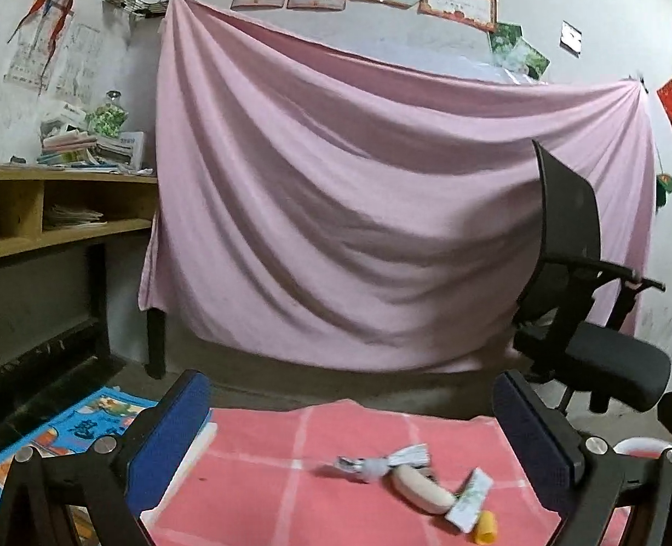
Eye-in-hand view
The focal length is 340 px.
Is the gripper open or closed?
The gripper is open.
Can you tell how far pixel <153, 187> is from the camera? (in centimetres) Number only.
86.6
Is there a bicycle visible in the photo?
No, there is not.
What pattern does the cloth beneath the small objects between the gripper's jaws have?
A checked pattern of pale lines
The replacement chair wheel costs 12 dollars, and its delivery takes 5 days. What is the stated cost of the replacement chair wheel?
The replacement chair wheel costs 12 dollars.
